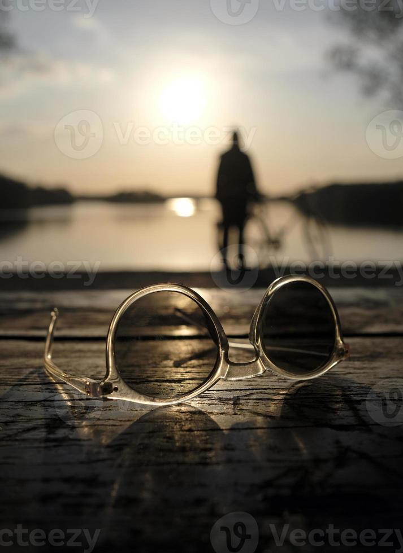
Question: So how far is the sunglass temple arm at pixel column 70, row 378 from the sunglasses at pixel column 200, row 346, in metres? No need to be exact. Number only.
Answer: 0.07

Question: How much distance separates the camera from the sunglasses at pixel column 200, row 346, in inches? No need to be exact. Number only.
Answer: 15

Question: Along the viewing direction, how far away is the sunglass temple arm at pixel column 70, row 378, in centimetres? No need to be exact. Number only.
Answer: 35

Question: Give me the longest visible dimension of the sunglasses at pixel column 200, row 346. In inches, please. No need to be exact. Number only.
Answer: 5

